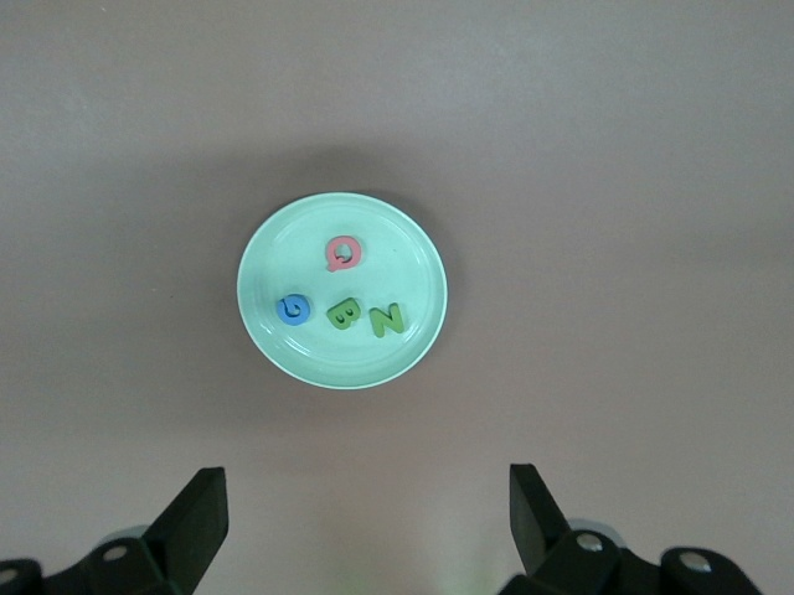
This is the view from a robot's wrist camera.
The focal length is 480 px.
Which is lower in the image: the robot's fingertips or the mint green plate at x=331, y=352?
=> The robot's fingertips
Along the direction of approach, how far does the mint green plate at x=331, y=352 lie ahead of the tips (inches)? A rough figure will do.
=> Around 13 inches
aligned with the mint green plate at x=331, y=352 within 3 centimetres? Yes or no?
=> No
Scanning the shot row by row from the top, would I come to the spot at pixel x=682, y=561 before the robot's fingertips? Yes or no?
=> No
